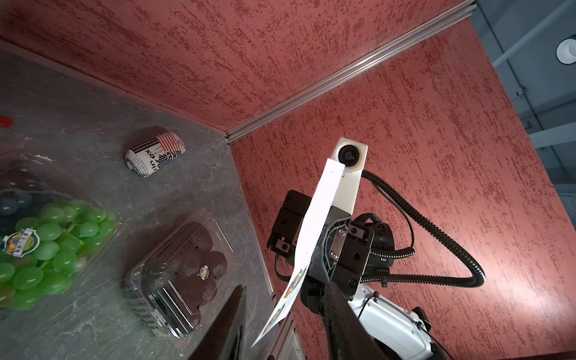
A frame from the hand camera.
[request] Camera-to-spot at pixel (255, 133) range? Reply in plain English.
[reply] Maybe 88.2 centimeters.
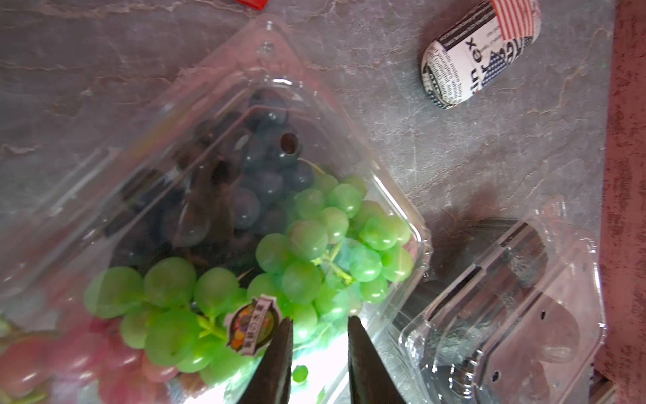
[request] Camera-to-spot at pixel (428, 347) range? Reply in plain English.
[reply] Maybe 16.5 centimeters.
